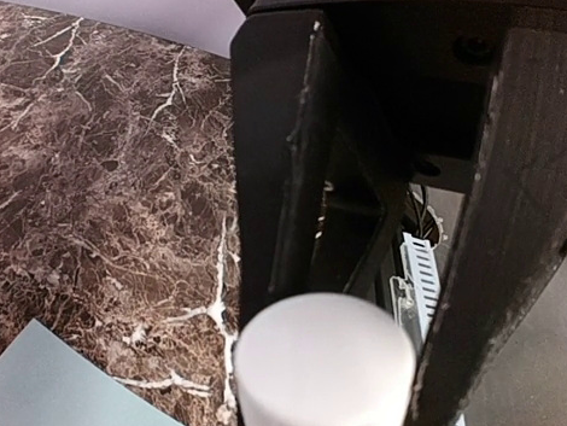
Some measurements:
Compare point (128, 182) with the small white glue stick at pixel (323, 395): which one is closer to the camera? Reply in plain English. The small white glue stick at pixel (323, 395).
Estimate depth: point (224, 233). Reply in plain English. 376 mm.
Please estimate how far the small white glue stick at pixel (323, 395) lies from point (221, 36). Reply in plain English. I'd say 682 mm.
